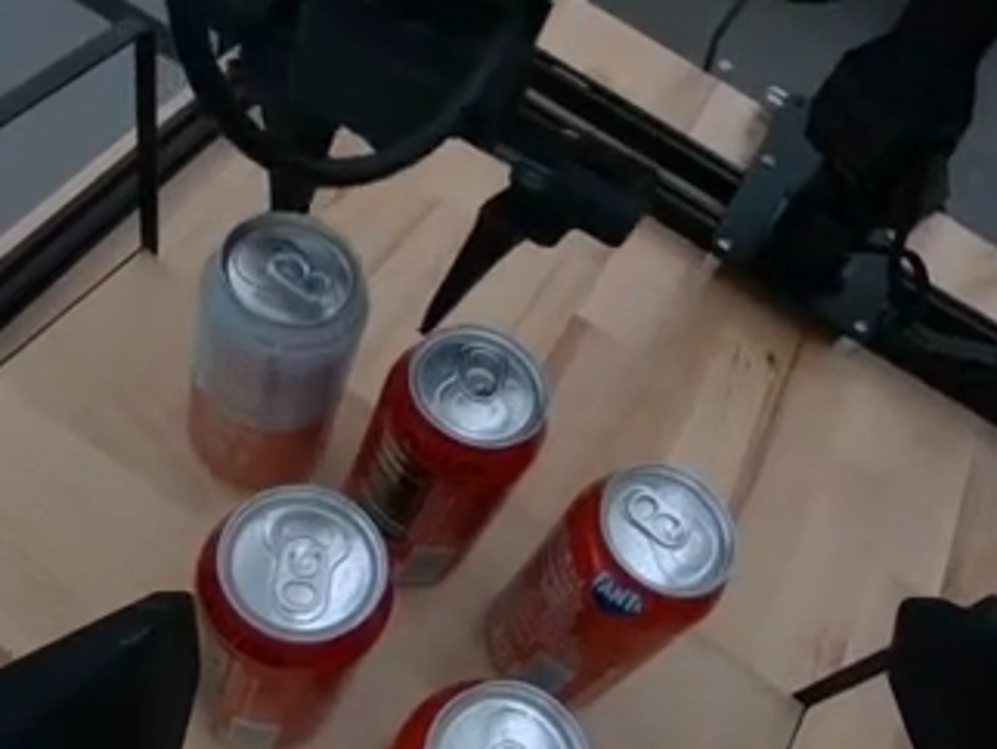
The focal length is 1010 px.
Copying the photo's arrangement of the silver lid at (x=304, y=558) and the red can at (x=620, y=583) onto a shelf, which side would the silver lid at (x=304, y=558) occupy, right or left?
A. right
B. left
B.
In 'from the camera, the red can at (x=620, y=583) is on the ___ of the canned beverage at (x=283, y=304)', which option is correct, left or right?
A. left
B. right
B.
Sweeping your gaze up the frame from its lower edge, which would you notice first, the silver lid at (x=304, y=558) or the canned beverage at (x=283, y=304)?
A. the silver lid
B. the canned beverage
A.
